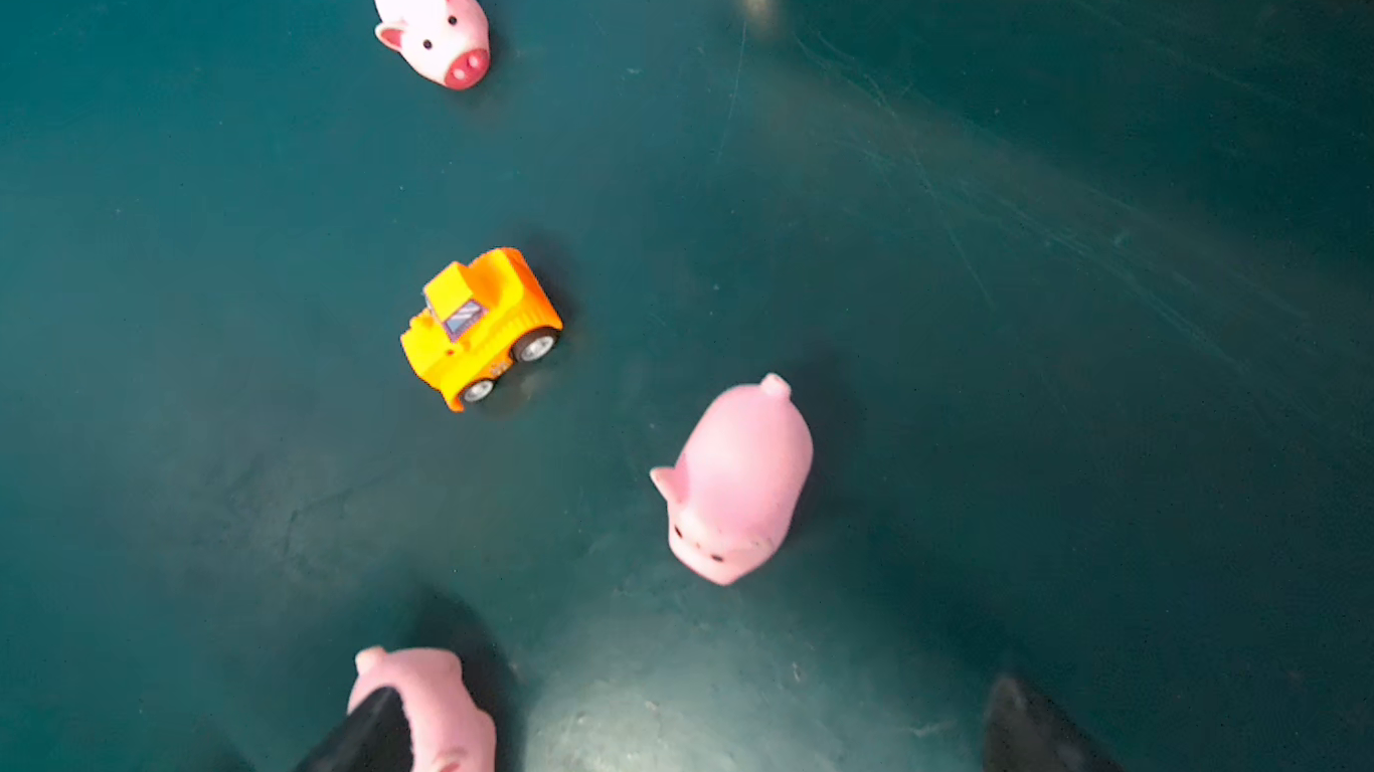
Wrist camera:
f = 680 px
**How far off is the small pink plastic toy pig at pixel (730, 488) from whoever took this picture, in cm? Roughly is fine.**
The estimated depth of the small pink plastic toy pig at pixel (730, 488) from the camera is 16 cm.

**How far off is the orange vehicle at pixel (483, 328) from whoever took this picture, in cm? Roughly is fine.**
The estimated depth of the orange vehicle at pixel (483, 328) from the camera is 19 cm.

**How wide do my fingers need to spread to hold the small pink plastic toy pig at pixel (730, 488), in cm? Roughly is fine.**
The width across the small pink plastic toy pig at pixel (730, 488) works out to 3 cm.

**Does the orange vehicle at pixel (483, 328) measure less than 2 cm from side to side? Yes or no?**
no

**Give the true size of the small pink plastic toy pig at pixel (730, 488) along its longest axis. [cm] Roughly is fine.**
Measured along its longest side, the small pink plastic toy pig at pixel (730, 488) is about 4 cm.

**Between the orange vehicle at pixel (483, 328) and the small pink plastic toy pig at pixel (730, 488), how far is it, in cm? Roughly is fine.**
The estimated distance from the orange vehicle at pixel (483, 328) to the small pink plastic toy pig at pixel (730, 488) is 8 cm.

